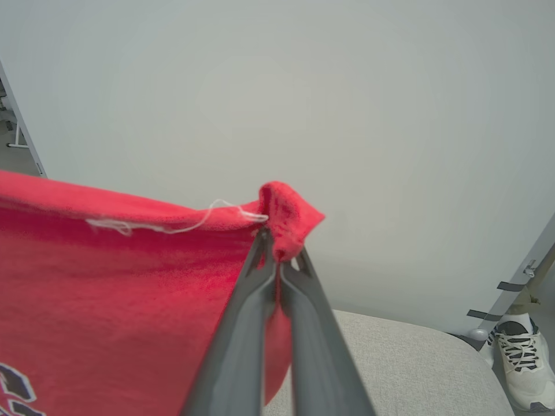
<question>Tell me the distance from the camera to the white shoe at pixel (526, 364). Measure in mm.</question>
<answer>Around 747 millimeters</answer>
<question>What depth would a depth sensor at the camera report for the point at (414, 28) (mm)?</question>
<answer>Around 389 millimeters</answer>
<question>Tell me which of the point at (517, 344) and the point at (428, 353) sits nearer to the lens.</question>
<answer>The point at (428, 353)</answer>
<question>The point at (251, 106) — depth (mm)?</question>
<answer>Around 516 millimeters</answer>
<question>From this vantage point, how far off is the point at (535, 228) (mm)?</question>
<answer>Around 483 millimeters</answer>
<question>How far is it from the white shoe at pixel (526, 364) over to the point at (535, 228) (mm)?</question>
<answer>Around 517 millimeters</answer>
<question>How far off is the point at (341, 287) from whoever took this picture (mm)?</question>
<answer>Around 675 millimeters</answer>
